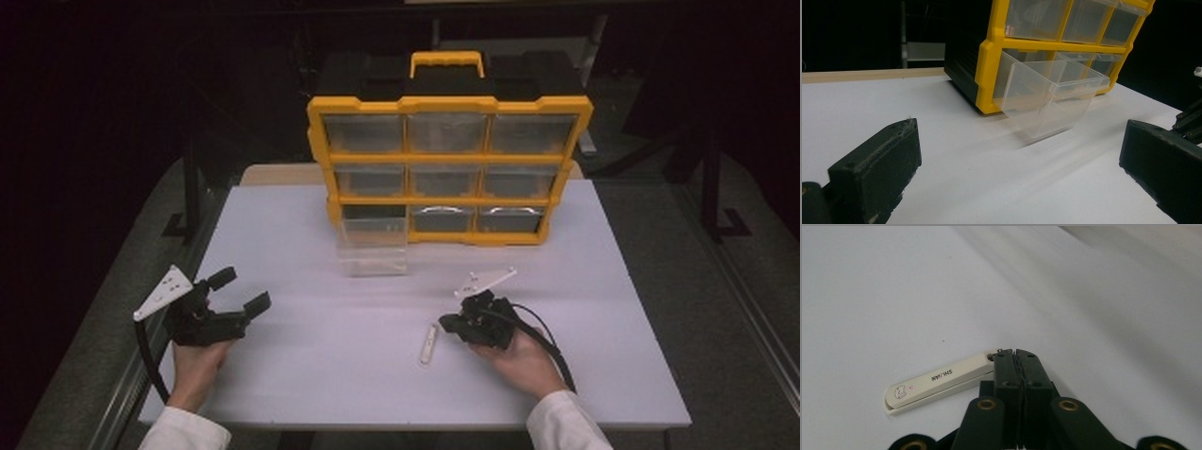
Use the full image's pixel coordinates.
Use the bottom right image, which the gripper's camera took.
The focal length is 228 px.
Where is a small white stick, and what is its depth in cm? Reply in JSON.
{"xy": [938, 382], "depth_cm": 12.7}
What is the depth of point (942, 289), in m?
0.16
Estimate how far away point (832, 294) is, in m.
0.17
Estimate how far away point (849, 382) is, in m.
0.14
